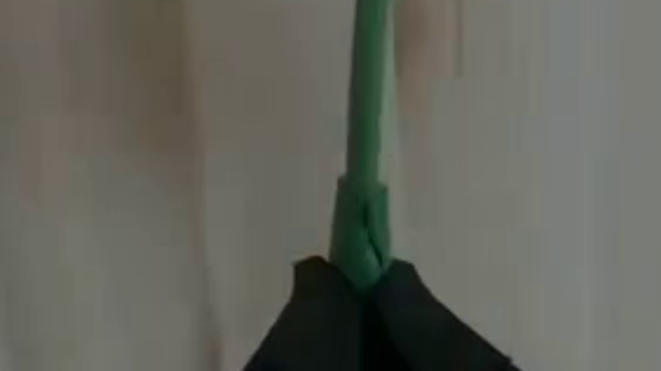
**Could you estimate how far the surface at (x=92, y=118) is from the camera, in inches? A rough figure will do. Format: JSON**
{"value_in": 6}

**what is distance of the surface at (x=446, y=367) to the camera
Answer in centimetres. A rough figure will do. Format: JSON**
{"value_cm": 7}

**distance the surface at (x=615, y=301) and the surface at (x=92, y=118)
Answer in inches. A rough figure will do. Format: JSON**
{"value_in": 5}

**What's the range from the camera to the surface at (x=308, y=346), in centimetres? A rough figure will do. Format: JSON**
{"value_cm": 8}

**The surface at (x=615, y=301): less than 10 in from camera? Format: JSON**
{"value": true}

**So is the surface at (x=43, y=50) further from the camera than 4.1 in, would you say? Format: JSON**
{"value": true}

